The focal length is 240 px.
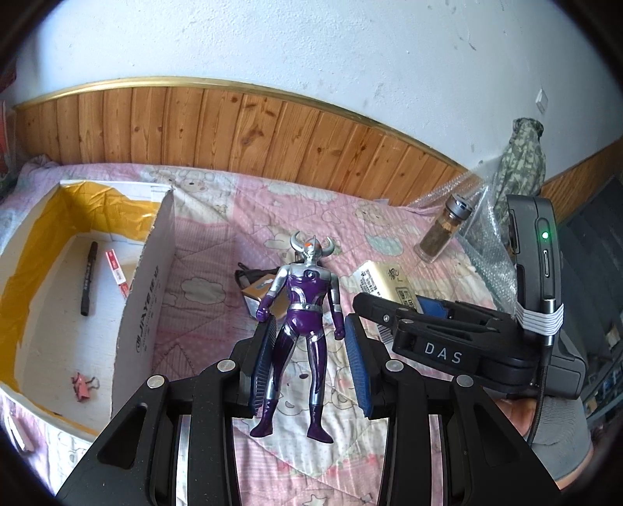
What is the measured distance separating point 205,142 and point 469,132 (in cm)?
75.6

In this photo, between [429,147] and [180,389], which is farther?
[429,147]

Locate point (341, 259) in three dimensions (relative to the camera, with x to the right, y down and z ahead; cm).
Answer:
(6.2, 0.3, 45.6)

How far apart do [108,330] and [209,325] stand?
144 millimetres

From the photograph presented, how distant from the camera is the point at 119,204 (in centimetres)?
26.3

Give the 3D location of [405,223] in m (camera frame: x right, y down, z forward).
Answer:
(0.285, -0.103, 0.662)

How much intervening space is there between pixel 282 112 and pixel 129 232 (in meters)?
0.395

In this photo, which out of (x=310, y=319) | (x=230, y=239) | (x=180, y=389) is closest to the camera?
(x=180, y=389)

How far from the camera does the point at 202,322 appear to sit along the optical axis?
11.19 inches

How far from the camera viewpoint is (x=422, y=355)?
129 mm

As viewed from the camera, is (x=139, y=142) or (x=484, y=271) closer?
(x=139, y=142)

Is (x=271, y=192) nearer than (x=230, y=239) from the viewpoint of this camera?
No

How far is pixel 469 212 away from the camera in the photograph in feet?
1.492

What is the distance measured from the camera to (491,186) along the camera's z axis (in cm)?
65.3

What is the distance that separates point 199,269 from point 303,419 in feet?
0.834

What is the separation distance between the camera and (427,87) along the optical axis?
0.450 m

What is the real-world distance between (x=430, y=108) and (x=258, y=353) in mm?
694

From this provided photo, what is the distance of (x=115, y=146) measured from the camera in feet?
1.319

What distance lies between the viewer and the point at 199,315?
288 millimetres

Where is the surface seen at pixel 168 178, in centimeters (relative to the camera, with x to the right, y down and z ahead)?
(-31.4, -17.8, 45.4)

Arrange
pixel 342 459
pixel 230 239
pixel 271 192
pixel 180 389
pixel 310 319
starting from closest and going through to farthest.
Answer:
pixel 180 389, pixel 310 319, pixel 342 459, pixel 230 239, pixel 271 192

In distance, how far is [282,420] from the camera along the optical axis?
0.231m

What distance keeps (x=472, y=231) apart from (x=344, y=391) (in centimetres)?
74.4
